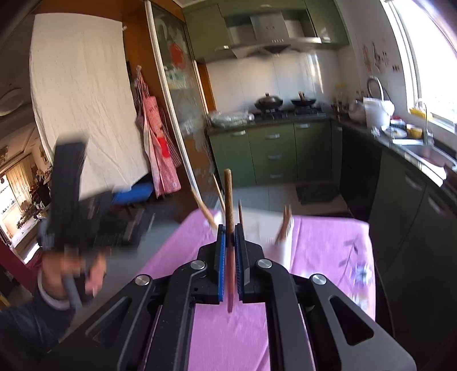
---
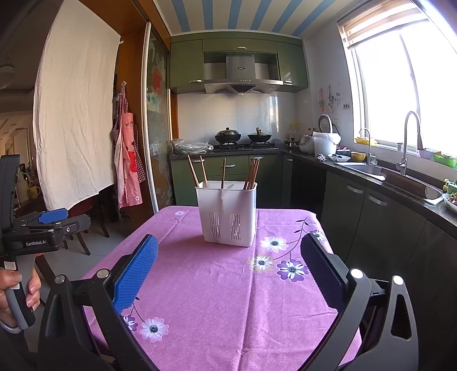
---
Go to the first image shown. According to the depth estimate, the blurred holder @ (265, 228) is 28 cm from the camera.
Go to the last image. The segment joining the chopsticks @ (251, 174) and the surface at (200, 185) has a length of 14 cm.
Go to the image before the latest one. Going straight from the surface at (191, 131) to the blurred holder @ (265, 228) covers 135 cm.
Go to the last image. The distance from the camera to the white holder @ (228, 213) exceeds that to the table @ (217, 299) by 14 cm.
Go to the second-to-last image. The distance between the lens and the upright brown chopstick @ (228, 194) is 12 cm.
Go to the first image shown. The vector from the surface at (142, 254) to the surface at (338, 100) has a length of 270 cm.
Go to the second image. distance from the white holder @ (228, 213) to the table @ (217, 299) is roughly 20 cm
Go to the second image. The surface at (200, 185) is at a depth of 45 cm.
